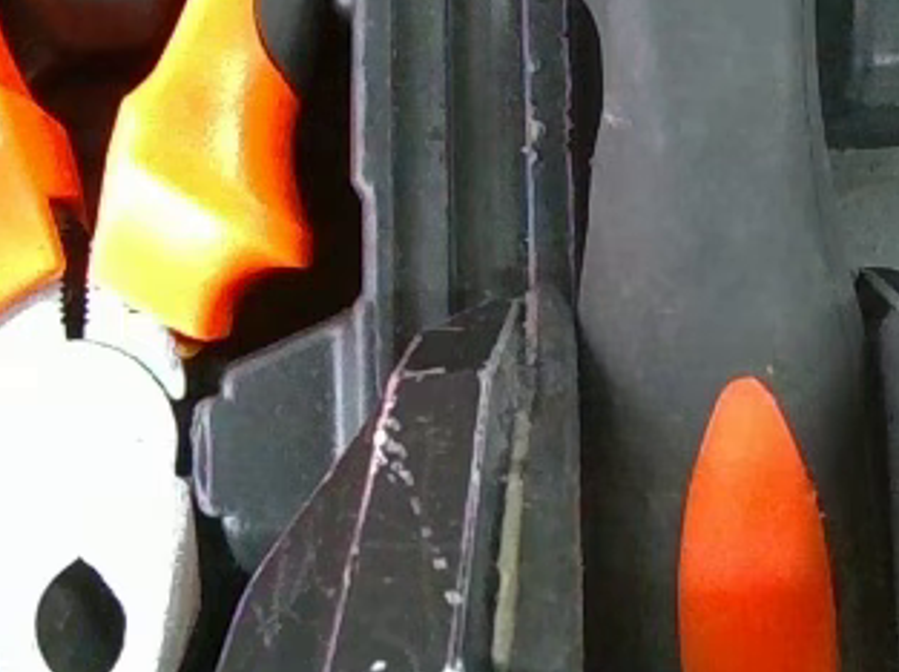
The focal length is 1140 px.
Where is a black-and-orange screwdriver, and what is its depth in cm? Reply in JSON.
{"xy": [710, 443], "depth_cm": 7.9}
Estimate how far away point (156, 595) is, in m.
0.104
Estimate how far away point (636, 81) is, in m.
0.087
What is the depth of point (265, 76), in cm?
10.8
